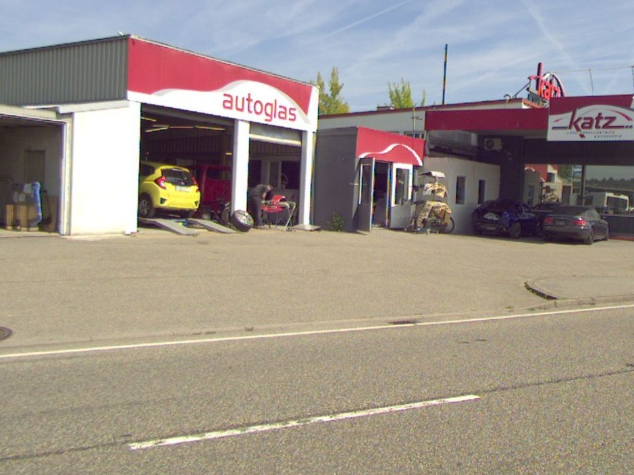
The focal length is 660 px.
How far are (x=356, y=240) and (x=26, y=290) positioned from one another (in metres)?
10.1

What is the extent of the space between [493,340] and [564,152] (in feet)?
73.4

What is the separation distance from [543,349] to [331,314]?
3.41 m

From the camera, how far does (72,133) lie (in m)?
15.9

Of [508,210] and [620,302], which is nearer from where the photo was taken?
[620,302]

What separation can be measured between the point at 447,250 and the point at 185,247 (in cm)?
732

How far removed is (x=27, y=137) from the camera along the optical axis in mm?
16776

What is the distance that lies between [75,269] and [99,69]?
751 centimetres

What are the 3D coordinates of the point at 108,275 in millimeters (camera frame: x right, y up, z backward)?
(-3497, -612, -11476)

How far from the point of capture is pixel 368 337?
8.43 m

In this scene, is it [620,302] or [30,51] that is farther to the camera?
[30,51]

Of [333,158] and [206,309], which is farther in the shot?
[333,158]

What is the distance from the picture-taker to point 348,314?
1004 cm

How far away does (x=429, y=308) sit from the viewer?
35.4 feet

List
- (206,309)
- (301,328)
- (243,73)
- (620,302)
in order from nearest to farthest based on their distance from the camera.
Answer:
1. (301,328)
2. (206,309)
3. (620,302)
4. (243,73)

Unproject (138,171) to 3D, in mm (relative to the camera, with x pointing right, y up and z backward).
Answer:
(-5152, 1843, -19683)

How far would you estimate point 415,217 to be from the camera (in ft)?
78.2

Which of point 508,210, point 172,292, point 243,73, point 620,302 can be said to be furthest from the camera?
point 508,210

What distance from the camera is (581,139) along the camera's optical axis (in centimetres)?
2802

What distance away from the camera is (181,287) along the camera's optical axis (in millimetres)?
11100

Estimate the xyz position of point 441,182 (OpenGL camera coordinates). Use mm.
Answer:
(4892, 2067, -25687)

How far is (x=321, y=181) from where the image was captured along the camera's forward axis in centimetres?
2331

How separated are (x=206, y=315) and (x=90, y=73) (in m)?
10.7
